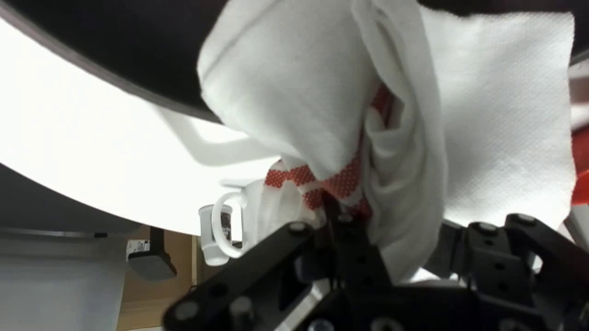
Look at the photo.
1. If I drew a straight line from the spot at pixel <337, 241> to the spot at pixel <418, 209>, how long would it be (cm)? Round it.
Estimated: 4 cm.
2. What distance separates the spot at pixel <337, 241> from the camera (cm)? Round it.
The camera is 11 cm from the spot at pixel <337, 241>.
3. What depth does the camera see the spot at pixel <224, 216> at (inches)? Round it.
That's 17 in.
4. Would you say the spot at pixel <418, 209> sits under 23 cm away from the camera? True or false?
True.
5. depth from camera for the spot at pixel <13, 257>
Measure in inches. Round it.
I'd estimate 40 in.
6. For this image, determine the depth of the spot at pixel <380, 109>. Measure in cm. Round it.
13 cm.
